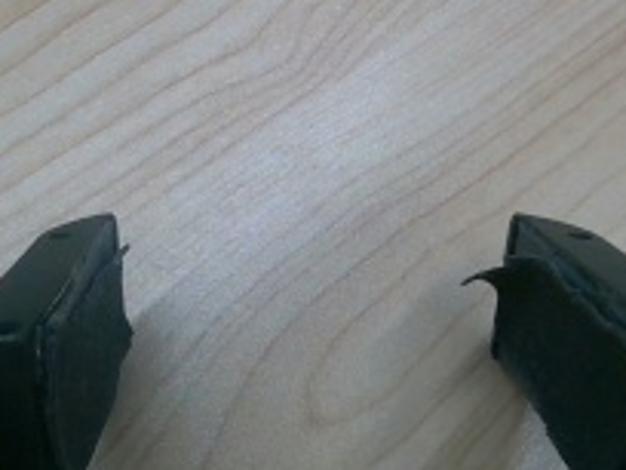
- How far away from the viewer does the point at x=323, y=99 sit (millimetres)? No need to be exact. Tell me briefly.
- It's 132 millimetres away.
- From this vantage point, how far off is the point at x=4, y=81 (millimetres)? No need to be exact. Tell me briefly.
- Close to 129 millimetres.
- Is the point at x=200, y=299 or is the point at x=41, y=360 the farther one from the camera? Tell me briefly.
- The point at x=200, y=299, by depth.
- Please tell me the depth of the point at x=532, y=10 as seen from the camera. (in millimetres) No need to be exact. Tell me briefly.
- Somewhere near 148 millimetres.
